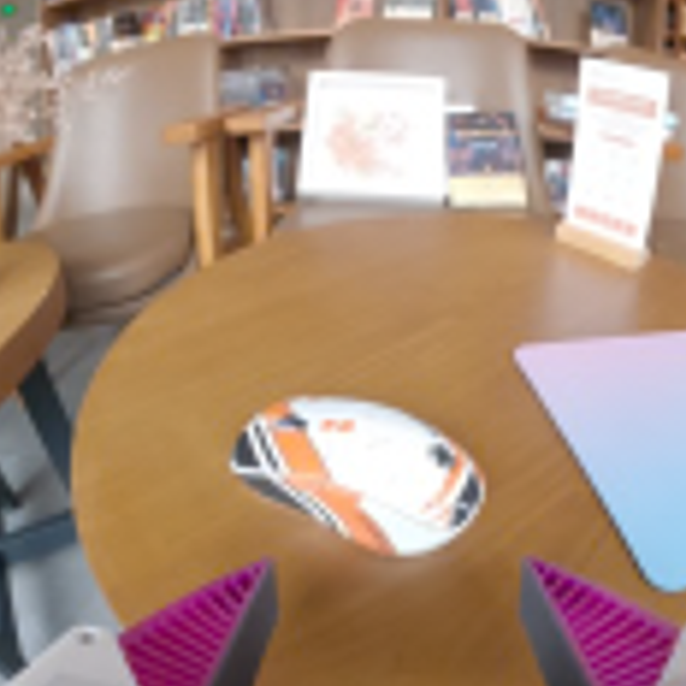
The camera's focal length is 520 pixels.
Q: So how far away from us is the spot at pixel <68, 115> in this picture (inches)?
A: 41.7 inches
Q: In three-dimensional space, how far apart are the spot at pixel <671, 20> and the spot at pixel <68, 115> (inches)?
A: 150.5 inches
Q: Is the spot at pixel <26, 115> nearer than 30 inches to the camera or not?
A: Yes
